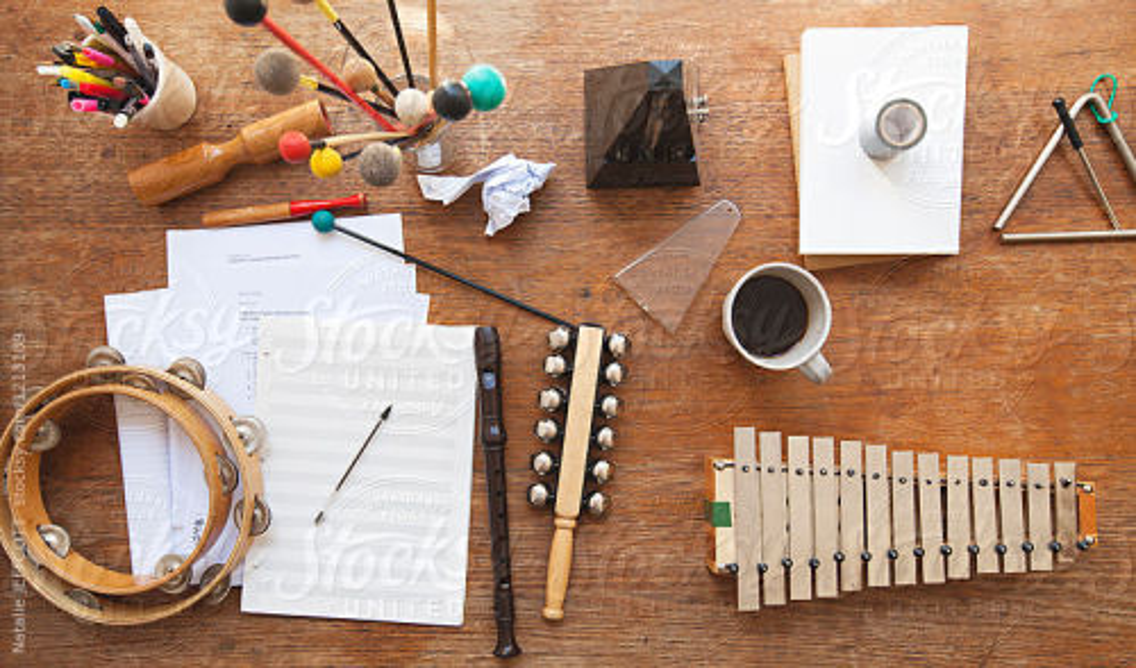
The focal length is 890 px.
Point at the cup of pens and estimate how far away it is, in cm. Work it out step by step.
Location: (121, 76)
Opposite edges: (57, 44), (191, 112)
Span in the image = sqrt((191 - 57)**2 + (112 - 44)**2) = 150 px
Physical span ~ 13.8 cm
Distance from the camera = focal length * physical span / span in the image = 890 * 13.8 / 150 = 81.9 cm
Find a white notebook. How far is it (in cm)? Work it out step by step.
Location: (387, 485)
Opposite edges: (360, 619), (369, 321)
Span in the image = sqrt((369 - 360)**2 + (619 - 321)**2) = 298 px
Physical span ~ 29.2 cm
Distance from the camera = focal length * physical span / span in the image = 890 * 29.2 / 298 = 87.2 cm
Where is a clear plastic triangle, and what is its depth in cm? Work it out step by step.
Location: (680, 264)
Opposite edges: (641, 307), (734, 205)
Span in the image = sqrt((734 - 641)**2 + (307 - 205)**2) = 138 px
Physical span ~ 13.6 cm
Distance from the camera = focal length * physical span / span in the image = 890 * 13.6 / 138 = 87.7 cm
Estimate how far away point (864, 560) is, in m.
0.835
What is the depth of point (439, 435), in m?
0.872
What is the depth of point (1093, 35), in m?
0.873
